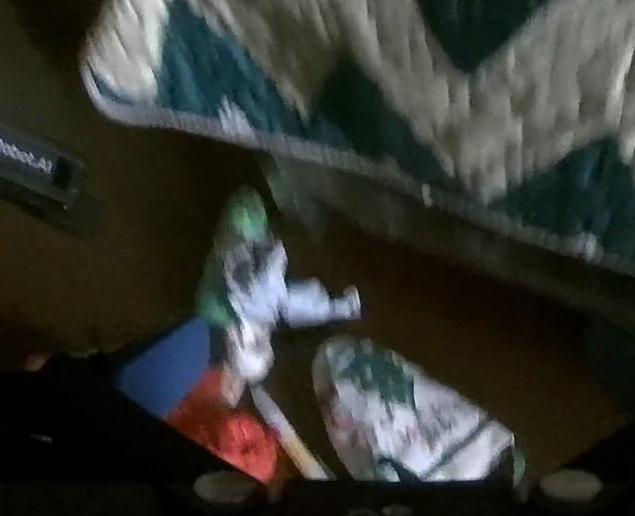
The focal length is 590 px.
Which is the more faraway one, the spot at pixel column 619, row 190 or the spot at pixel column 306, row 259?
the spot at pixel column 306, row 259
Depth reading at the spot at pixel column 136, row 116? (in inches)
17.6 inches
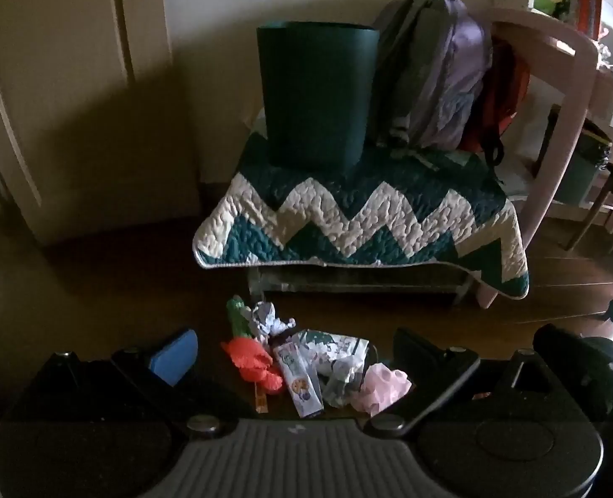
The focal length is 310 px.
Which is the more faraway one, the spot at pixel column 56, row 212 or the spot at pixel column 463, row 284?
the spot at pixel column 56, row 212
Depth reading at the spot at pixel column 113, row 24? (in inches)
22.4 inches
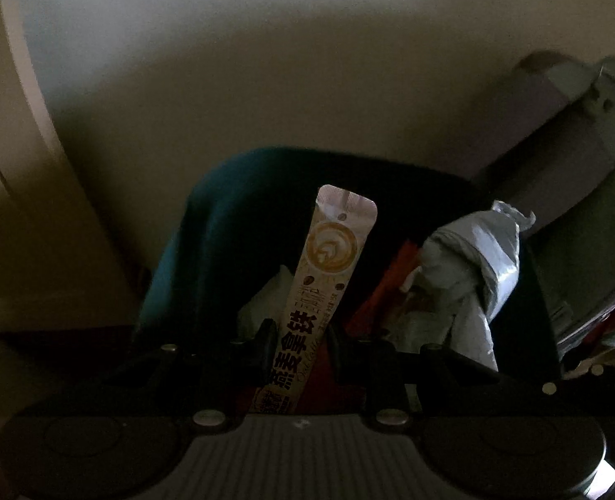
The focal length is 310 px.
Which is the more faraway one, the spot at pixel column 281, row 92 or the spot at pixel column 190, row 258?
the spot at pixel column 281, row 92
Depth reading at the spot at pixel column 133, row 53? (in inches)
11.7 inches
